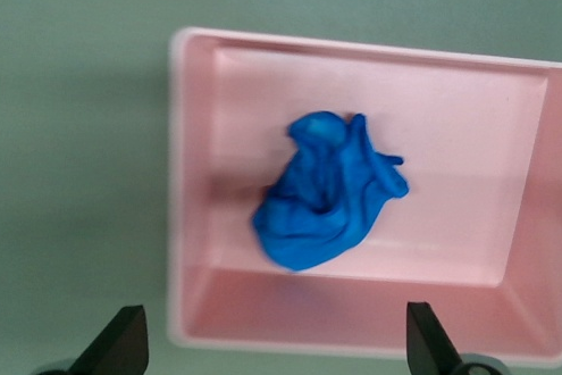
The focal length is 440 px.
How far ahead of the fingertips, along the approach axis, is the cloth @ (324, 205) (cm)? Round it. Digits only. 23
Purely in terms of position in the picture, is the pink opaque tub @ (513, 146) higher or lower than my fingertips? higher
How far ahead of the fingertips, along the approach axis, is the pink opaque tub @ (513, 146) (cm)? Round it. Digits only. 24
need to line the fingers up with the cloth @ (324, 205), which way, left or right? right
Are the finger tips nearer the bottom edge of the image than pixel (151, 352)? no
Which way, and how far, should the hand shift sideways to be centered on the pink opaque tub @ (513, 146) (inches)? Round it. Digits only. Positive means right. 8
